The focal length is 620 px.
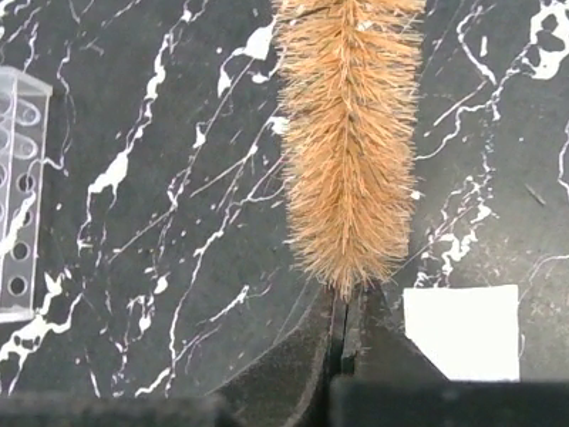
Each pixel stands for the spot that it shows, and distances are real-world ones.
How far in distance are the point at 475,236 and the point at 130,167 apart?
7.66 inches

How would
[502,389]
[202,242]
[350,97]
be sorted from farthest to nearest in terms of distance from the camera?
1. [202,242]
2. [350,97]
3. [502,389]

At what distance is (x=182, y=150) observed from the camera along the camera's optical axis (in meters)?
0.355

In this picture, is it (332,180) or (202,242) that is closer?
(332,180)

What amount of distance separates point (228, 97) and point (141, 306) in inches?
4.89

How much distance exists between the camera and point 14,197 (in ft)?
1.220

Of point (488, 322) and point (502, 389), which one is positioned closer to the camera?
point (502, 389)

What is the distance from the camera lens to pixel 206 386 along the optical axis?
1.115 ft

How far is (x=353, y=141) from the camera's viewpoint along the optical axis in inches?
4.31

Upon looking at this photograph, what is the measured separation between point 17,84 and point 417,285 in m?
0.246

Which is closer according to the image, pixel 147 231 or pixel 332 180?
pixel 332 180

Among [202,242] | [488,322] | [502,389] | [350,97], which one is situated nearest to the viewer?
[502,389]

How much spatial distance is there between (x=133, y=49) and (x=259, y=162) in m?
0.100

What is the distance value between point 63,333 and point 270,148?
153 mm

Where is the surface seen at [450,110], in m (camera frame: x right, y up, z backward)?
(0.089, 0.056, -0.323)

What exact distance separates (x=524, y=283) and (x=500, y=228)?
0.032 metres

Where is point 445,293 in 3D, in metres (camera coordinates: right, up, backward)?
(0.085, -0.042, -0.314)

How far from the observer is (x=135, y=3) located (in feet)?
1.213

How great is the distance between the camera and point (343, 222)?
116 millimetres

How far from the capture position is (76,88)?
0.373m

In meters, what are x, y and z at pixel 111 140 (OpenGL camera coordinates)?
(-0.095, 0.041, -0.365)

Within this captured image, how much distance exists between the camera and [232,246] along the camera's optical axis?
34.4 centimetres

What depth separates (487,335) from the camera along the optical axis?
0.307 m
